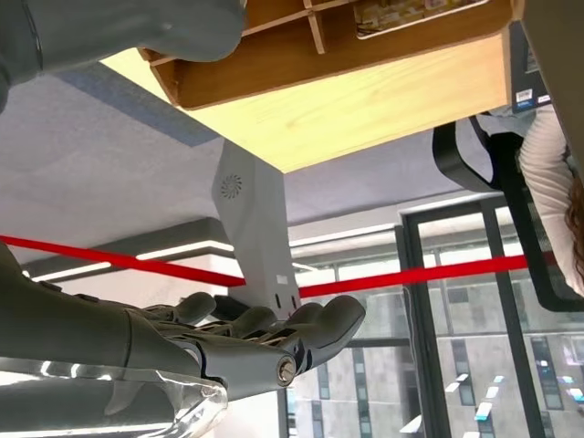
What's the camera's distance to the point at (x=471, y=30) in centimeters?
Roughly 21.8 centimetres from the viewpoint.
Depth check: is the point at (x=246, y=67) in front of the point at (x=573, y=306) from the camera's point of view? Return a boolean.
true
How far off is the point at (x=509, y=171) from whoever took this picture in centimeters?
Looks like 112.5 centimetres.
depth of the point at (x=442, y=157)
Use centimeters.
I'd estimate 95.7 centimetres.
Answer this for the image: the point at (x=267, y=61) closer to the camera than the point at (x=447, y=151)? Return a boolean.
true
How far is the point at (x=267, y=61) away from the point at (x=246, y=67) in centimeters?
Approximately 1.4 centimetres.
